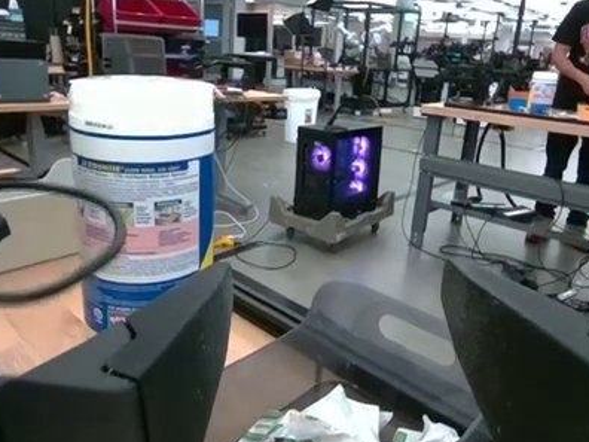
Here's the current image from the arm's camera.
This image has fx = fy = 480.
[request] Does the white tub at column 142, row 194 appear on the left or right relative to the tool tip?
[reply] Left
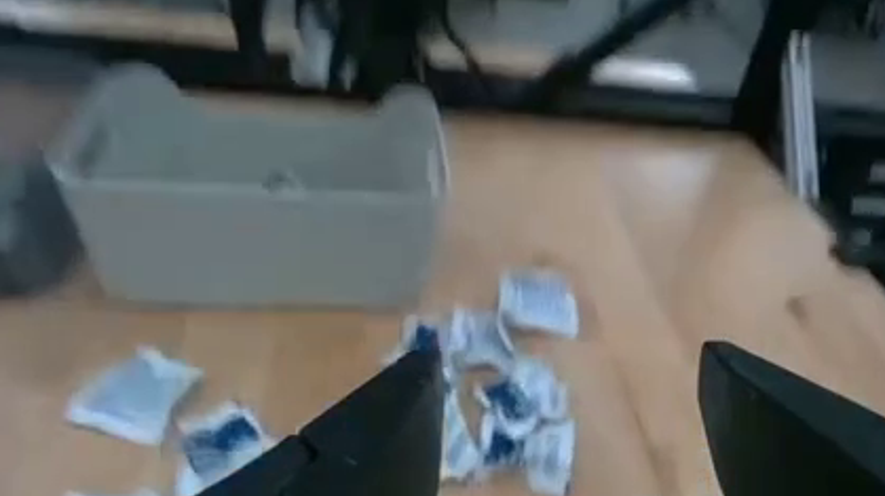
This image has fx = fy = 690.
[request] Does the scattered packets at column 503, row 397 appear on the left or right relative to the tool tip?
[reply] Left
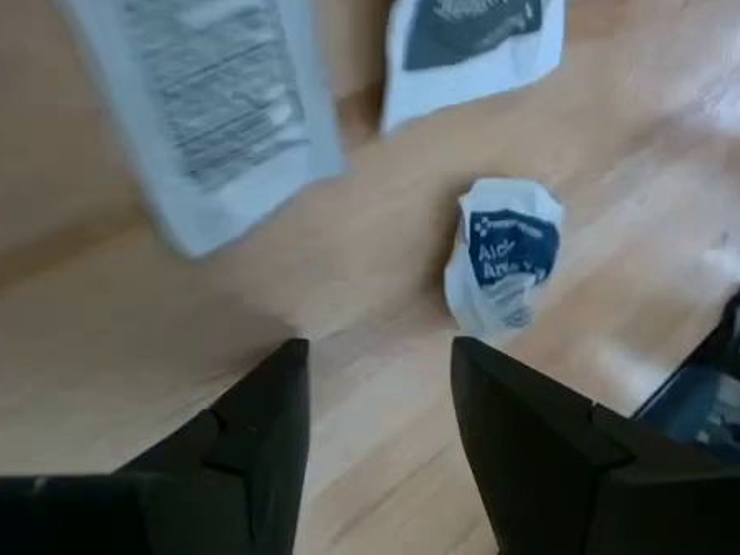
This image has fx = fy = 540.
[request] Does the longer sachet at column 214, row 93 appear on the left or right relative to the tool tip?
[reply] Left
